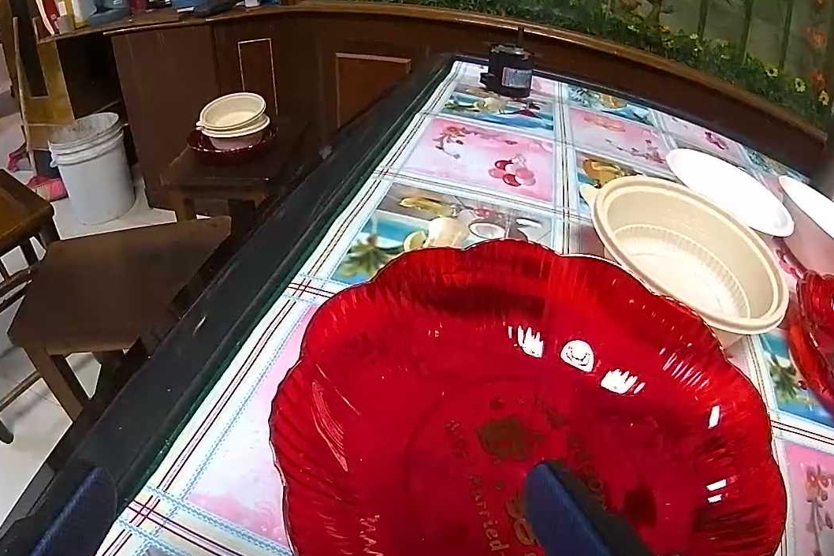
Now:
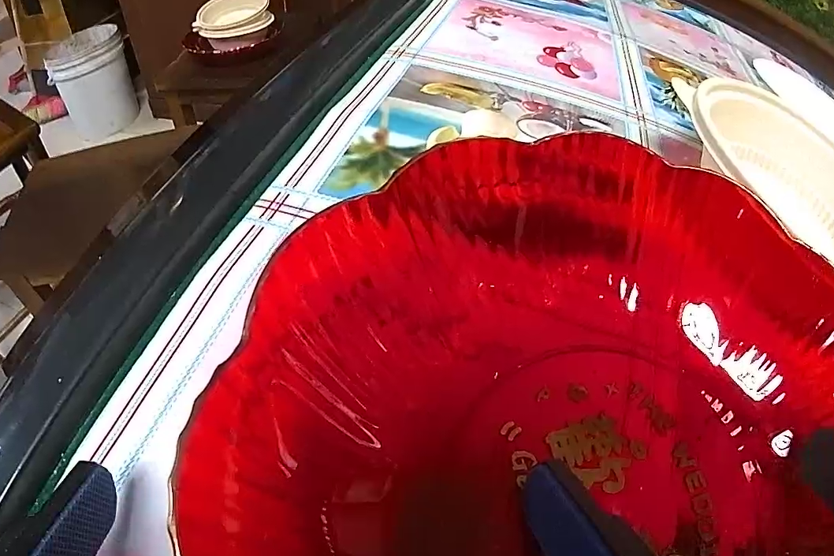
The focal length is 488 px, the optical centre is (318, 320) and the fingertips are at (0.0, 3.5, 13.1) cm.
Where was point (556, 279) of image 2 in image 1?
[488, 332]
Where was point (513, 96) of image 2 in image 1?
[467, 205]
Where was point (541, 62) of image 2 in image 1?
[492, 175]
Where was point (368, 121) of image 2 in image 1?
[363, 228]
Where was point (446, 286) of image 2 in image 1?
[413, 337]
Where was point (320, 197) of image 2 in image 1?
[332, 282]
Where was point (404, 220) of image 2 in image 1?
[386, 297]
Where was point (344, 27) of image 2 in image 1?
[341, 151]
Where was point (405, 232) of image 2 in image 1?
[387, 304]
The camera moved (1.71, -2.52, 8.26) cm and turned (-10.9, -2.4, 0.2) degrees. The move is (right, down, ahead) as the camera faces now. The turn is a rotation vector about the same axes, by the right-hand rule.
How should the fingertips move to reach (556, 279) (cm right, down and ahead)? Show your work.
Same point in image 1: (488, 332)
Lens distortion: too large to triangulate
Depth ≈ 13.9 cm
Right of the camera ≈ 7.4 cm
Down from the camera ≈ -1.3 cm
From the fingertips = (right, down, depth) - fingertips = (7.4, -1.3, 13.9) - (0.0, 3.5, 13.1) = (7.4, -4.8, 0.8) cm
Between the fingers? no
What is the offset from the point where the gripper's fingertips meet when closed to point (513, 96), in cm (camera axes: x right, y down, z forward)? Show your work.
Same point in image 1: (467, 205)
Lens distortion: too large to triangulate
Depth ≈ 21.5 cm
Right of the camera ≈ 9.9 cm
Down from the camera ≈ -11.4 cm
From the fingertips = (right, down, depth) - fingertips = (9.9, -11.4, 21.5) - (0.0, 3.5, 13.1) = (9.9, -14.9, 8.4) cm
Between the fingers? no
